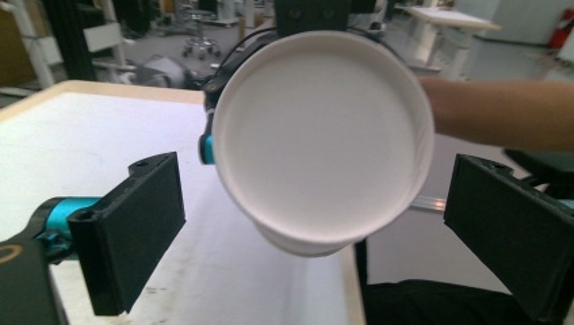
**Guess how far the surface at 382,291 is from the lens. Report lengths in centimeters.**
I'd estimate 40.2 centimeters.

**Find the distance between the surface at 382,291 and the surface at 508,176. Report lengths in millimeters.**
Looks like 371 millimeters.

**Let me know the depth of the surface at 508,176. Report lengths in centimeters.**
It's roughly 8.1 centimeters from the lens.

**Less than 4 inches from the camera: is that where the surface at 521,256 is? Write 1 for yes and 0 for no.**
1

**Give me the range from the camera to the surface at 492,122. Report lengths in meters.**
Its depth is about 0.308 meters.

